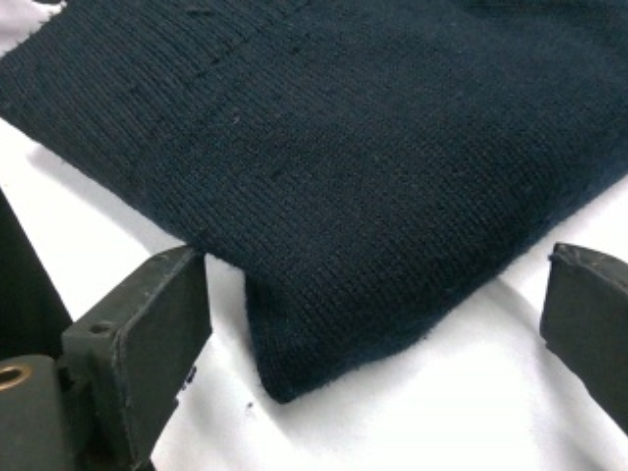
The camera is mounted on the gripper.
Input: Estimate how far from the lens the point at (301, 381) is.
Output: 4.3 inches
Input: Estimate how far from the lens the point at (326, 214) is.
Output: 4.3 inches
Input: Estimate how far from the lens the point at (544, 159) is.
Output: 4.2 inches
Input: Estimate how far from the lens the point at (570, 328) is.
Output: 3.3 inches
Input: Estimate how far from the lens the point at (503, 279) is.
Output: 5.1 inches
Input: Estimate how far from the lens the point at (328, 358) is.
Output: 4.2 inches
